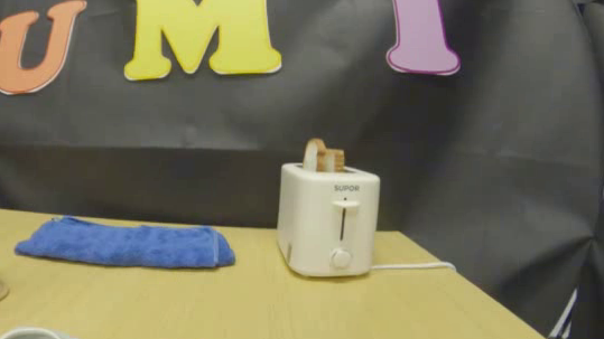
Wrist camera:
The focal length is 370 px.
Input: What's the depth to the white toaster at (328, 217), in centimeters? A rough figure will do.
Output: about 49 cm
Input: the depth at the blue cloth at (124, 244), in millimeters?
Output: about 510 mm
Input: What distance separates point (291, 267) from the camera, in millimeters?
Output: about 512 mm
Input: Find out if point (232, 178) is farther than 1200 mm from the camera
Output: nope
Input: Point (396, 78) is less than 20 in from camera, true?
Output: nope
